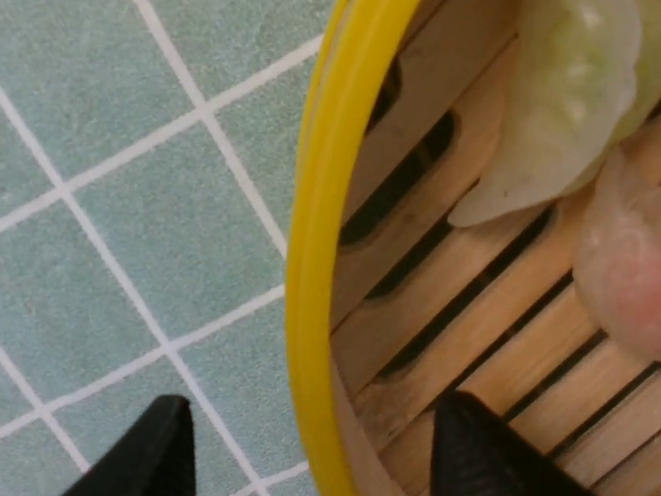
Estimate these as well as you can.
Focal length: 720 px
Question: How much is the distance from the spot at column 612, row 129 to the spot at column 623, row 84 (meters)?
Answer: 0.007 m.

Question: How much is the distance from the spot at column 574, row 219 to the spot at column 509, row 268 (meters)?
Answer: 0.016 m.

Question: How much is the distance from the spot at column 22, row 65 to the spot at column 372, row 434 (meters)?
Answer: 0.114 m.

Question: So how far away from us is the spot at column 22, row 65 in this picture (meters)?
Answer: 0.160 m.

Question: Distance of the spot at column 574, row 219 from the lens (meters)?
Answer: 0.149 m.

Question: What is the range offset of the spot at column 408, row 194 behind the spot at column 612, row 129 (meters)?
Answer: 0.034 m.

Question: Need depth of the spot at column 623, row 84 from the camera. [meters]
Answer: 0.114 m.

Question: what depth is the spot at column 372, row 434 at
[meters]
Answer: 0.165 m.

